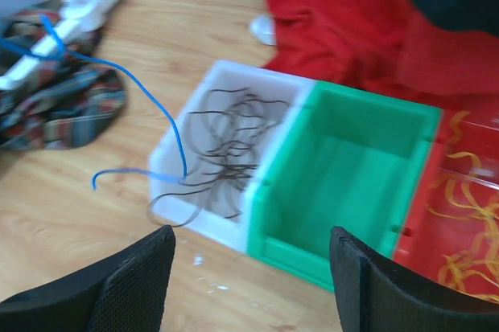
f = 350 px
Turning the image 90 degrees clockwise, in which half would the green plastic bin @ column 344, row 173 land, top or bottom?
bottom
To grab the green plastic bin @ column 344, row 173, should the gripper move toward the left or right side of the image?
right
